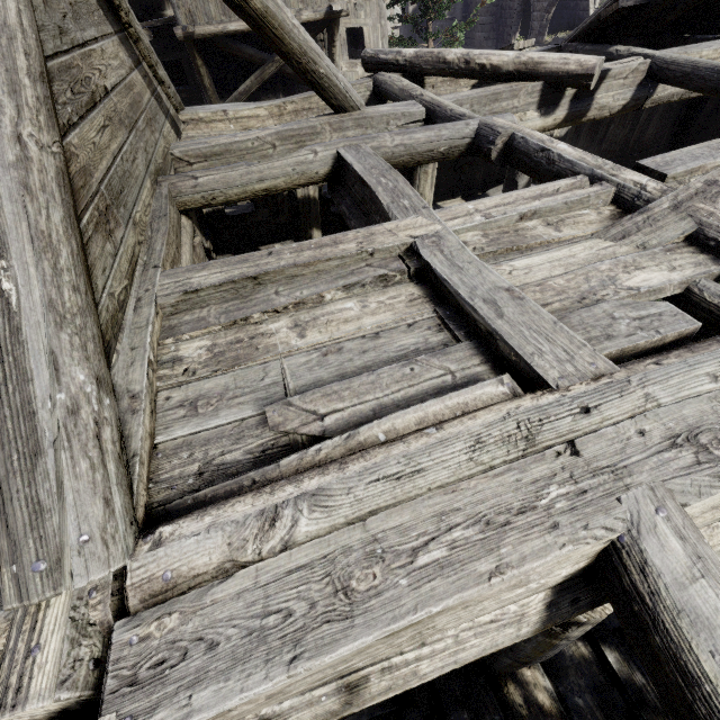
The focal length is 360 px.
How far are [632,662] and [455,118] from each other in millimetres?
6743

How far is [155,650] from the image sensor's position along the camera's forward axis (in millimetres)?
1277

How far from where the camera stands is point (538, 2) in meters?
21.4

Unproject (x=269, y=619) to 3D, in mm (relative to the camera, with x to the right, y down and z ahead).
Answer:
(-329, 942, 1308)

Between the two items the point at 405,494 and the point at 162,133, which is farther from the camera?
the point at 162,133

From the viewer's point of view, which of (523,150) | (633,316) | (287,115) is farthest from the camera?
(287,115)

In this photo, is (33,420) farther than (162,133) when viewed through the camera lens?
No

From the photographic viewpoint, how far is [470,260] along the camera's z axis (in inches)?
110

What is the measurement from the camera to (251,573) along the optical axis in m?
1.41

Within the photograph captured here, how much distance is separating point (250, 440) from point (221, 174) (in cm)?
372

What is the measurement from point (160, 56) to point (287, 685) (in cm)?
2009

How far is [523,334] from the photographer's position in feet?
7.06

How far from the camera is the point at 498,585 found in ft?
4.36

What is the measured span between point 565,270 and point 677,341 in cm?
90

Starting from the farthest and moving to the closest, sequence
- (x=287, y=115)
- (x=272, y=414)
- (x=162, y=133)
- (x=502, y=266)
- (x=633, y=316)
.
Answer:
(x=287, y=115) > (x=162, y=133) > (x=502, y=266) > (x=633, y=316) > (x=272, y=414)

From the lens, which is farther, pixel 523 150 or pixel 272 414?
pixel 523 150

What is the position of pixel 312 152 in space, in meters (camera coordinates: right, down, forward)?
(-0.61, -2.63, 4.57)

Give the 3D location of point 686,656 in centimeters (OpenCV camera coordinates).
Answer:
(113, 103, 125)

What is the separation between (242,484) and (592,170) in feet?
14.0

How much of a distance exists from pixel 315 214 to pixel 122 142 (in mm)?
3568

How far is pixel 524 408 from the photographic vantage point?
5.74 feet

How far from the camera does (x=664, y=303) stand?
2.37 meters

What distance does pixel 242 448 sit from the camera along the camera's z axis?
79.7 inches
